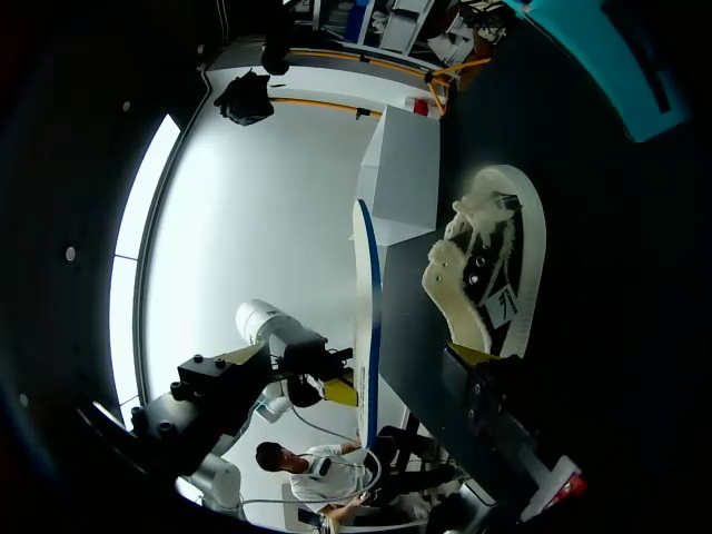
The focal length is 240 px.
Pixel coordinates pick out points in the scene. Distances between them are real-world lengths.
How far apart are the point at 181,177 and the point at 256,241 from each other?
0.983m

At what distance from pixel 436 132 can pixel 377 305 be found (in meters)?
0.503

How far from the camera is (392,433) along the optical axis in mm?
1171

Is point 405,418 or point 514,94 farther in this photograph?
point 405,418

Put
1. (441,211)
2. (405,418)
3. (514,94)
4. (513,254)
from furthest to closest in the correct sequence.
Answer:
1. (405,418)
2. (441,211)
3. (514,94)
4. (513,254)

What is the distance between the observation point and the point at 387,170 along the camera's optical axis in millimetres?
451

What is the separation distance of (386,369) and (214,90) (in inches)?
111.17

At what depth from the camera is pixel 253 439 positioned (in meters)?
1.360

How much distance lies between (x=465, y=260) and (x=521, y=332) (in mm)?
99

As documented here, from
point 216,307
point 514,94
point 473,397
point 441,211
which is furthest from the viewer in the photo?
point 216,307

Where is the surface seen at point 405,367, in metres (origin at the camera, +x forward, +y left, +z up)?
(0.501, -0.109, -0.238)

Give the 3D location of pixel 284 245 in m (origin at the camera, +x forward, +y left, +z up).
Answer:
(1.563, 0.511, 0.138)

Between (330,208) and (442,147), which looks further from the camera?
(330,208)

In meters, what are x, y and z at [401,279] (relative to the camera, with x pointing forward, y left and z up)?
(0.632, -0.116, -0.039)

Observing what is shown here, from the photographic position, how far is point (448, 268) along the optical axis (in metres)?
0.254

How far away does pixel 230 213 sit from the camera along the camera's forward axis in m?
1.521

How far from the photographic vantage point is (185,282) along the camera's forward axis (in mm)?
1415

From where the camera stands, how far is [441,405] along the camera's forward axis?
324 mm

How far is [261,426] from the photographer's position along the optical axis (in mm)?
1399

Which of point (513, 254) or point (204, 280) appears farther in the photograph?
point (204, 280)

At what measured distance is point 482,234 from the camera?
7.85 inches

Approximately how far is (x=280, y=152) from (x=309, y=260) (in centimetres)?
89.4

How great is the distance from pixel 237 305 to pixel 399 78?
7.595ft
